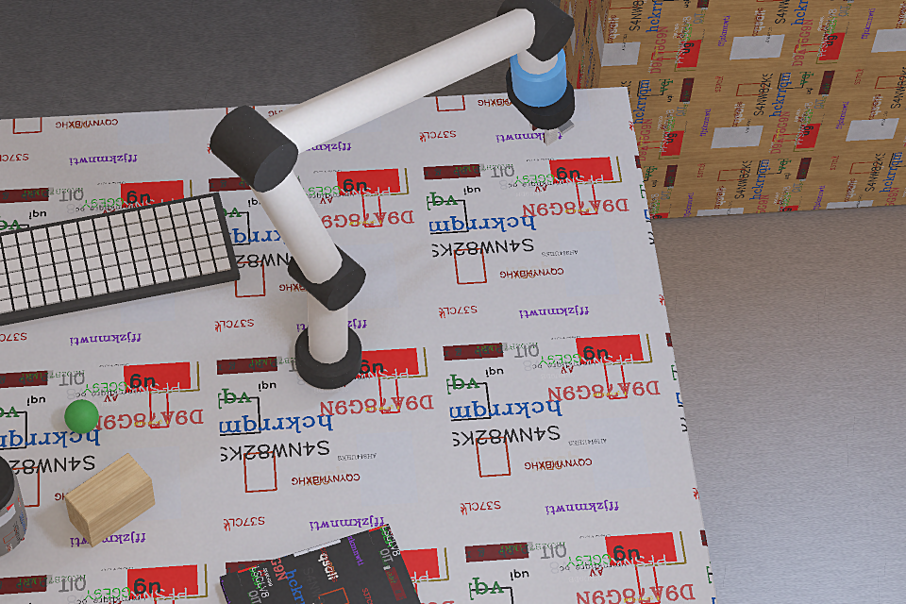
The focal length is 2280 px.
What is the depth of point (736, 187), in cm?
397.6
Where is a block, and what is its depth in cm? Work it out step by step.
Location: (109, 499)
Edge pixels: (73, 524), (146, 474)
Apparent size = sqrt((146 - 73)^2 + (524 - 474)^2) = 88 px
Real size ≈ 9.9 cm
Distance from the camera = focal length * real size / apparent size = 2280 * 9.9 / 88 = 256.5 cm
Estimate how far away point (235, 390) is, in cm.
270.1
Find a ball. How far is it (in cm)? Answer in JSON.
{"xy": [81, 416], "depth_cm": 263.1}
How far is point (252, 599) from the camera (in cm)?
252.9
